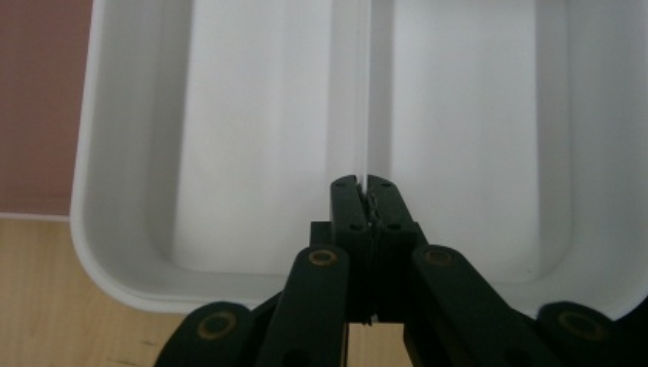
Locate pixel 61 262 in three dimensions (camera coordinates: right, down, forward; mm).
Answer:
(-243, 73, 308)

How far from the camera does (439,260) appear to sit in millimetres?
76

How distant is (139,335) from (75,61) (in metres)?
0.248

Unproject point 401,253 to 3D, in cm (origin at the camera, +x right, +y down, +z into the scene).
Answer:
(2.0, 1.8, 8.5)

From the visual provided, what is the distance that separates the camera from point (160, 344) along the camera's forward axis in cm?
29.1

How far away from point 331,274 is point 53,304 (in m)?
0.356

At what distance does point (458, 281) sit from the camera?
6.9 centimetres

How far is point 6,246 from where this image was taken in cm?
31.7

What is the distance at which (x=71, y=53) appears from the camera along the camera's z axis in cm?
29.5

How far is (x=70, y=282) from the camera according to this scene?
0.306 meters

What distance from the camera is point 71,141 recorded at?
29.3cm

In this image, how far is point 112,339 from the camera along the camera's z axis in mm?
298

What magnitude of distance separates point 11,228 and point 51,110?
123 mm

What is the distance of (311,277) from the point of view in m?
0.071

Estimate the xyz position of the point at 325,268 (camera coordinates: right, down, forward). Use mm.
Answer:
(0, 19, 74)

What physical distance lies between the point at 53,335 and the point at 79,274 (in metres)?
0.061
